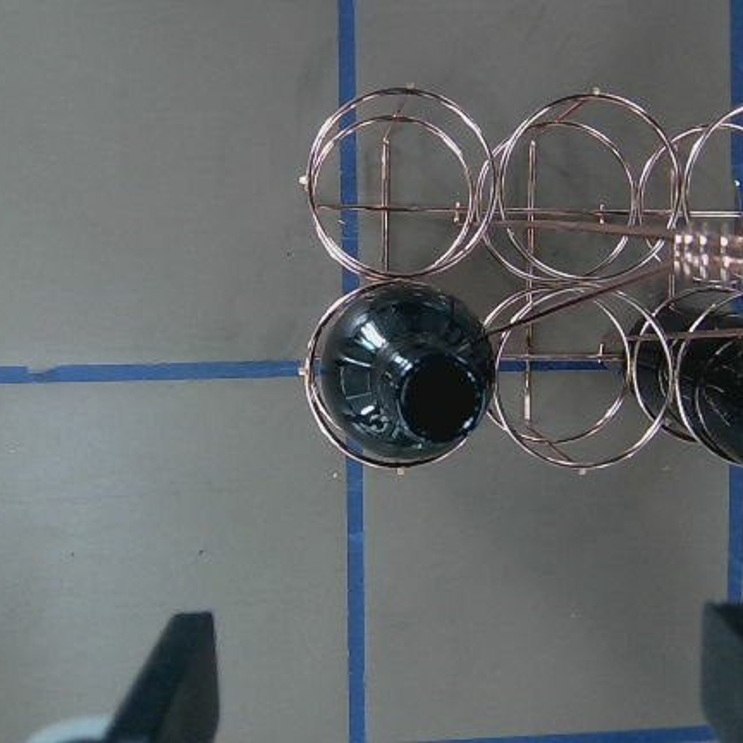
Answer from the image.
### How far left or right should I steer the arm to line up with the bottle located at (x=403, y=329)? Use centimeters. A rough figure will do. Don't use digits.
left one centimetre

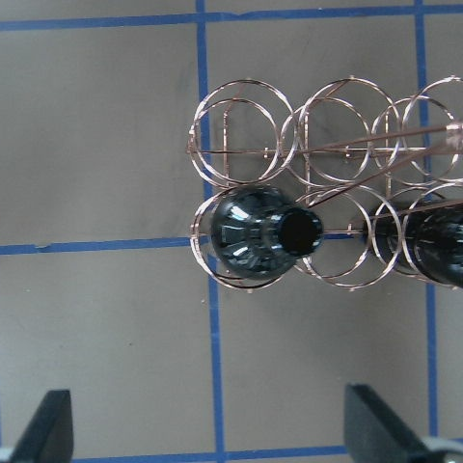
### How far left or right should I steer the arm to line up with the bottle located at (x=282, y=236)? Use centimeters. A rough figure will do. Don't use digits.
right four centimetres

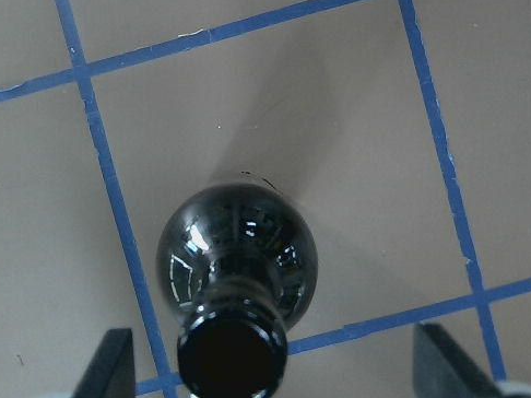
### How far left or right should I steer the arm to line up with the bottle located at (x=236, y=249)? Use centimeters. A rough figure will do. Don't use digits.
left one centimetre

